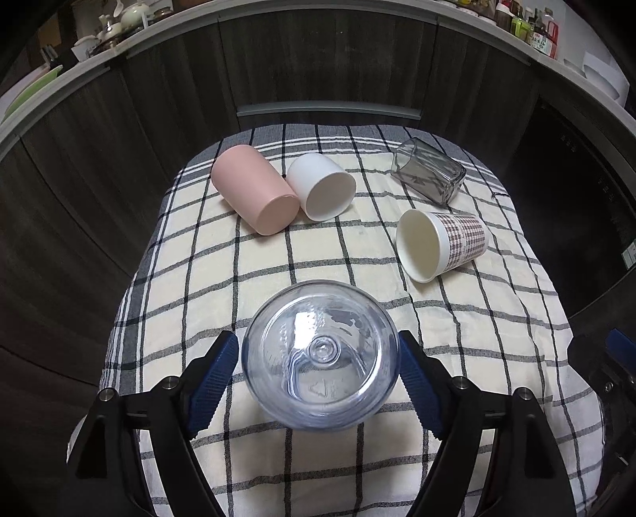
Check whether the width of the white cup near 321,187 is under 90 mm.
yes
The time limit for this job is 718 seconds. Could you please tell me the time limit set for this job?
718 seconds
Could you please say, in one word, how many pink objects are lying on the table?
One
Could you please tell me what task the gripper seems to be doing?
Gripping a clear plastic container
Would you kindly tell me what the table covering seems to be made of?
It seems to be made of woven fabric.
